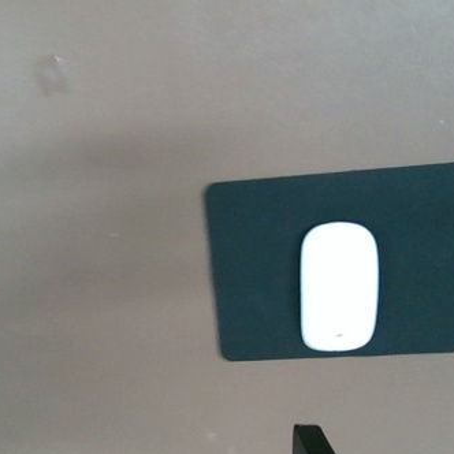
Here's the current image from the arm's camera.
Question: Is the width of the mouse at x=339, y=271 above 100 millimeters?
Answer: nope

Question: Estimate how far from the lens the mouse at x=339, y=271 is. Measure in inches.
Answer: 16.9

